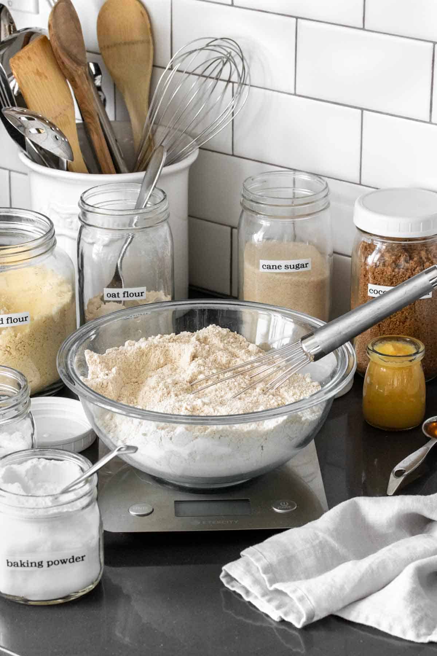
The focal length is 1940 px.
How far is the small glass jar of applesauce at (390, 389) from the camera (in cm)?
186.6
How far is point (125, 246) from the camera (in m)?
1.951
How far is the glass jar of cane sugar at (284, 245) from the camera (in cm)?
196.6
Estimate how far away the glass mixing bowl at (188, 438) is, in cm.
172.9
